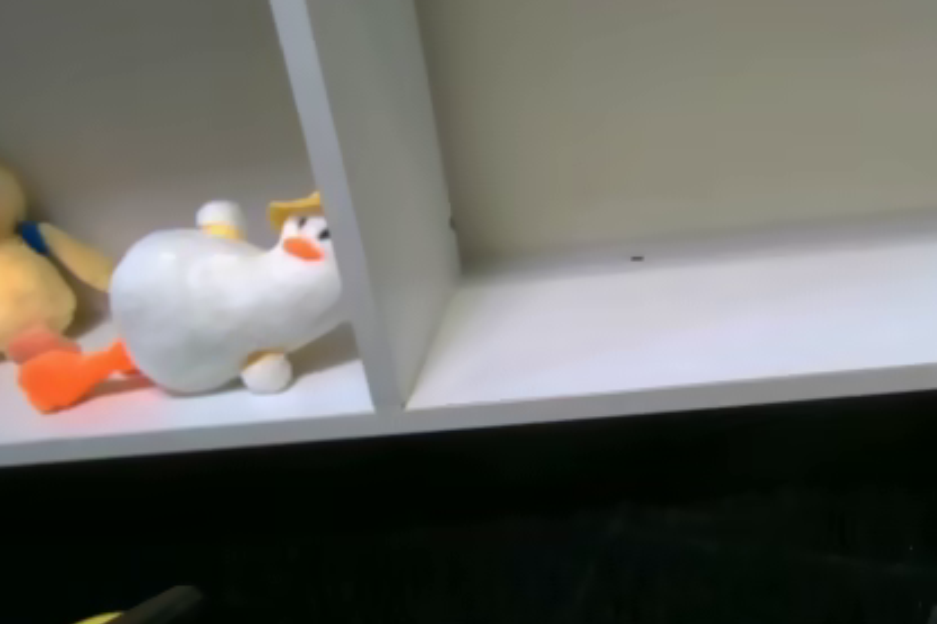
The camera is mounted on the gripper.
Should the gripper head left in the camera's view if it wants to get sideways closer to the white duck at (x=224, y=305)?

yes

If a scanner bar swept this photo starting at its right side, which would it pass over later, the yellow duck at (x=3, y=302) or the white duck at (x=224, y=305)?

the yellow duck

